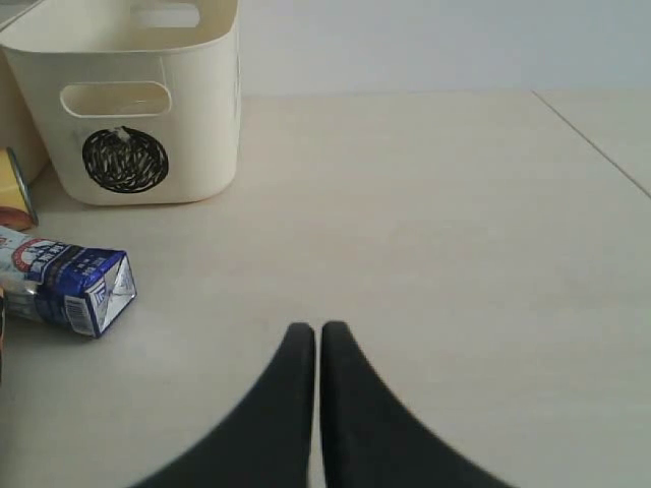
<question>In terms of distance from the camera, by what margin does the point at (154, 373) exceed the point at (125, 460)?
Options: 44 millimetres | 96 millimetres</question>
<answer>44 millimetres</answer>
<question>Which would the camera see as farther away: the point at (261, 418) or the point at (142, 287)?
Options: the point at (261, 418) | the point at (142, 287)</question>
<answer>the point at (142, 287)</answer>
<question>How much distance separates the camera from the point at (320, 198)?
Options: 225 millimetres | 106 millimetres | 478 millimetres | 1016 millimetres</question>
<answer>478 millimetres</answer>
<question>Camera distance of the point at (108, 180)?
Options: 437 millimetres | 205 millimetres</question>
<answer>437 millimetres</answer>
